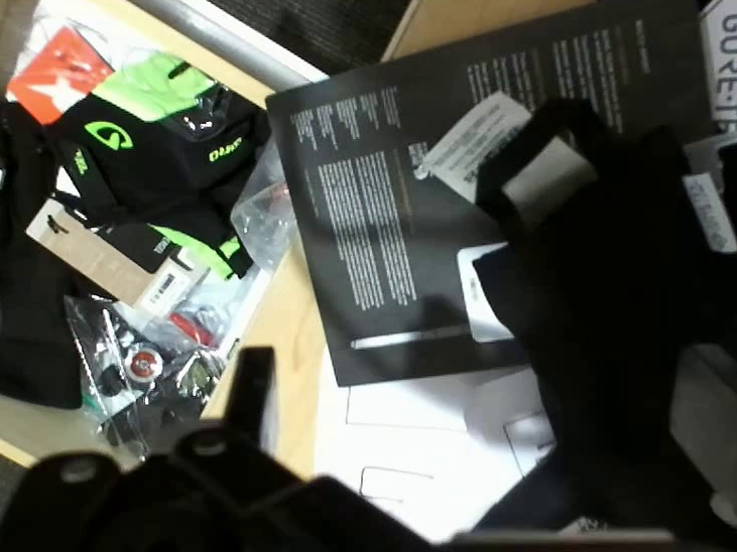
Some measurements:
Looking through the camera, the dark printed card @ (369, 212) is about 29 centimeters away.
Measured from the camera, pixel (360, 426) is 34 centimeters away.
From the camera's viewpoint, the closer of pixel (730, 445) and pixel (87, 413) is pixel (730, 445).
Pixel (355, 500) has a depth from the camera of 9 centimeters.
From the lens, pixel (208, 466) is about 11 centimeters away.
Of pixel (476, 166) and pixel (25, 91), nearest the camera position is pixel (476, 166).
